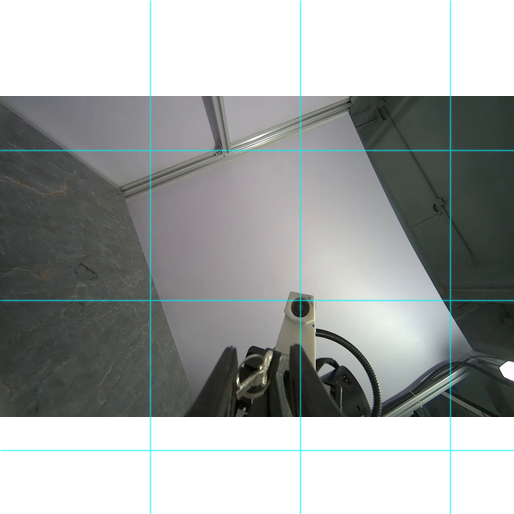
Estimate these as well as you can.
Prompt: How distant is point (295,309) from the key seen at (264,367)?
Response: 10.4 cm

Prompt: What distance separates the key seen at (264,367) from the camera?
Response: 12.5 cm

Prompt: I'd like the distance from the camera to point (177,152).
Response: 61.7 cm

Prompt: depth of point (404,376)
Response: 64.4 cm

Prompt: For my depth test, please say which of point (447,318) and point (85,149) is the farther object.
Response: point (447,318)

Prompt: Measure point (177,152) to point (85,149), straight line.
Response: 23.6 cm

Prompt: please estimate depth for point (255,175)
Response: 71.1 cm

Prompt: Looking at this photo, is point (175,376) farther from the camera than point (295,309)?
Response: yes

